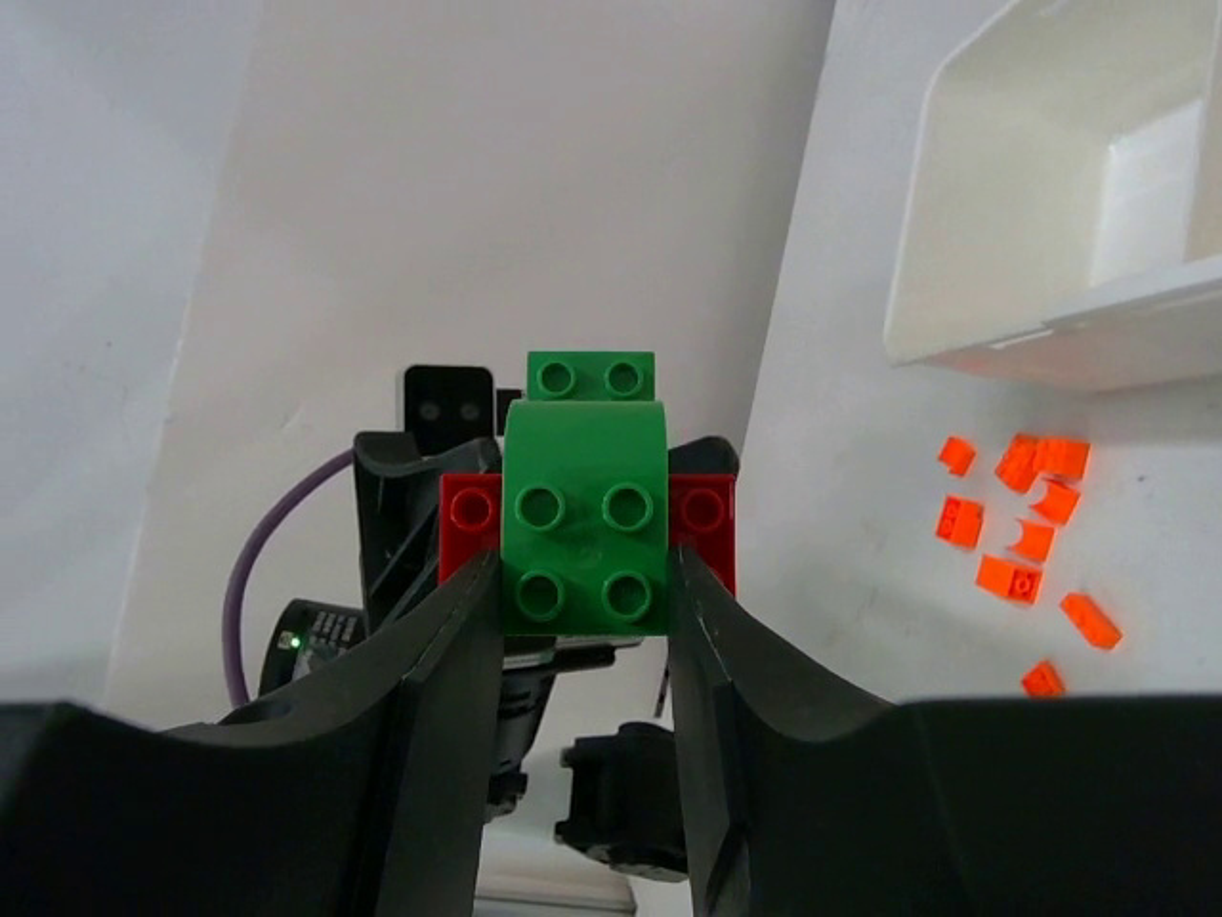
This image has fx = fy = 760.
distance camera to the green brick at (583, 516) ... 13.9 cm
the green brick at (583, 516) measured length ... 4.3 cm
estimated width of the green brick at (583, 516) ... 3.0 cm
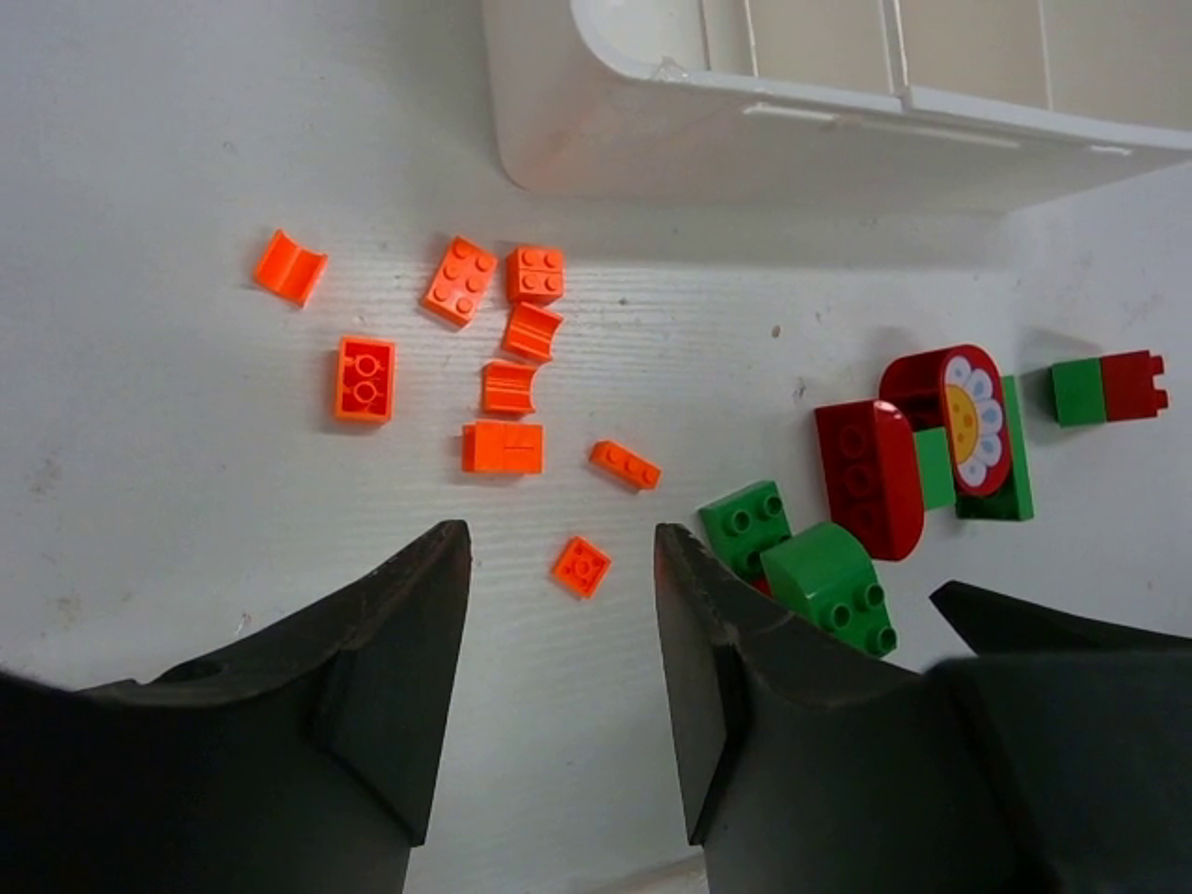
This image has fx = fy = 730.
distance camera to the small green brick at (1077, 386) ... 34.5 cm
the small green brick at (1077, 386) measured length ... 3.0 cm
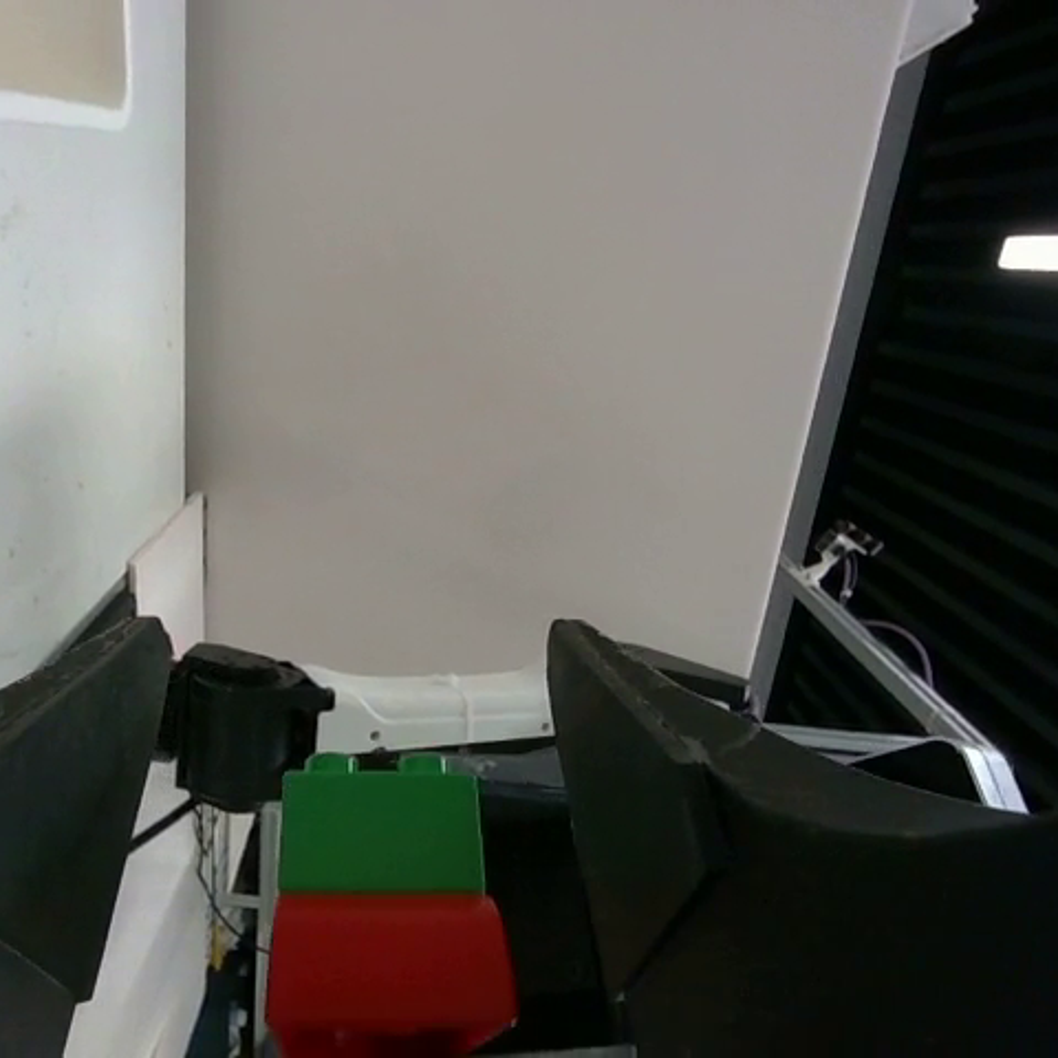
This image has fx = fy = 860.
distance camera to the green brick ... 13.4 cm
